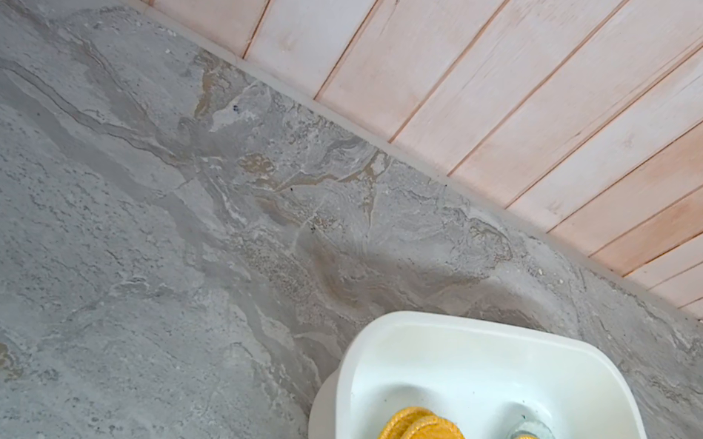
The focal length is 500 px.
How far does the spot at pixel column 458, row 77 lie from the point of view of this shot?
A: 7.1 centimetres
B: 40.6 centimetres
C: 22.7 centimetres
D: 12.7 centimetres
B
Q: distance between the spot at pixel column 458, row 77 and the spot at pixel column 244, row 418?
A: 16.3 centimetres
B: 50.4 centimetres
C: 28.7 centimetres
D: 88.6 centimetres
C
Check whether the spot at pixel column 293, row 129 lies at a greater depth than the spot at pixel column 552, row 201.
A: No
B: Yes
A
How far is the spot at pixel column 439, row 244 from me, looking through this camera?
A: 40.4 centimetres
B: 8.5 centimetres
C: 18.5 centimetres
D: 3.9 centimetres
A
What depth does the camera see the spot at pixel column 88, row 383 at?
A: 24.9 centimetres
B: 41.9 centimetres
C: 14.8 centimetres
A
